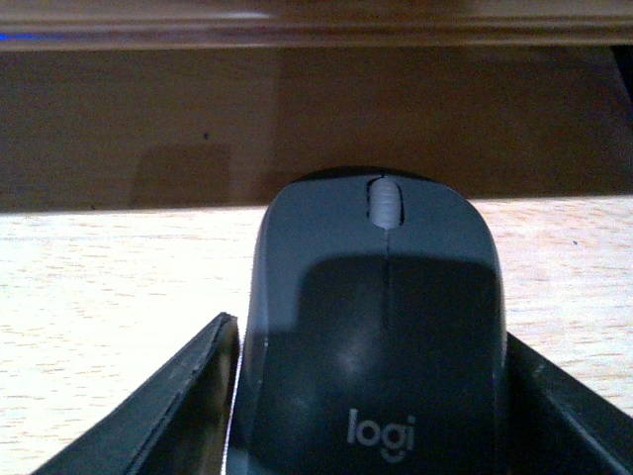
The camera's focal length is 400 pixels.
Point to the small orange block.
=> No small orange block in this image
I want to know how far point <284, 263> is from the camera. Give it in inches.
=> Approx. 3 inches
Guess how far the mouse at <380, 326> is from the lens. Give it in inches.
=> Approx. 3 inches
